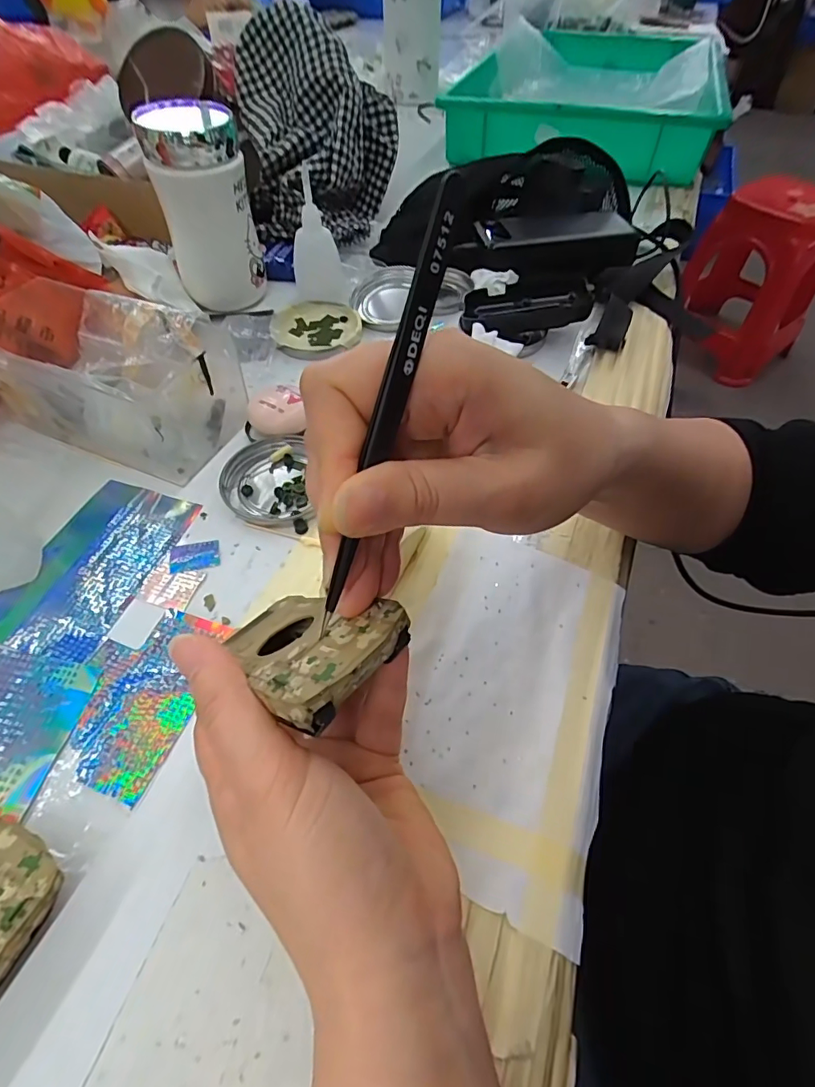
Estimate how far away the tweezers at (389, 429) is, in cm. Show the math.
Edge pixels: (457, 171), (322, 635)
Actual size across the view ≈ 13.9 cm
Size in the image = √((457 - 322)² + (635 - 171)²) = 483 px
Focal length ≈ 500 px
Depth = focal length × actual size / size in the image = 500 × 13.9 / 483 = 14.4 cm
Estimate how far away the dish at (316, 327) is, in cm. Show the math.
Edge pixels: (270, 329), (362, 329)
Actual size across the view ≈ 8.4 cm
Size in the image = 362 - 270 = 92 px
Depth = focal length × actual size / size in the image = 500 × 8.4 / 92 = 45.7 cm
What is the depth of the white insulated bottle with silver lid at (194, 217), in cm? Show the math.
Edge pixels: (175, 100), (242, 310)
Actual size across the view ≈ 19.3 cm
Size in the image = √((242 - 175)² + (310 - 100)²) = 220 px
Depth = focal length × actual size / size in the image = 500 × 19.3 / 220 = 43.9 cm
